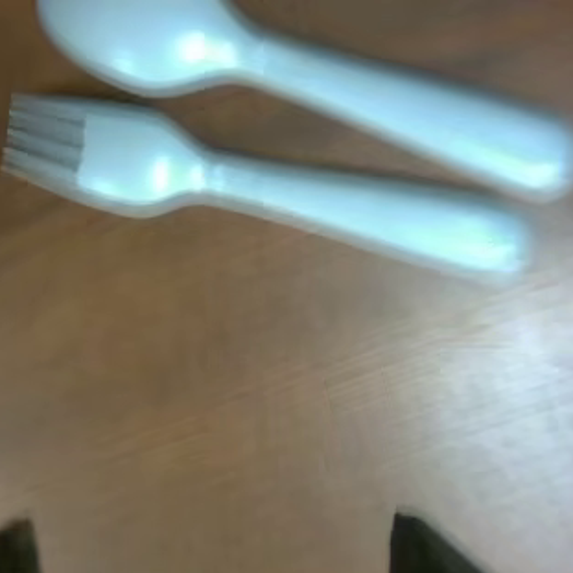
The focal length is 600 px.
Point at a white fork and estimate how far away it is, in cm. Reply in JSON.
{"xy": [100, 150], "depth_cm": 17.1}
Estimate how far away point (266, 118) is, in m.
0.17
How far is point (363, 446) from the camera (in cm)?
21.2
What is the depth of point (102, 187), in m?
0.17
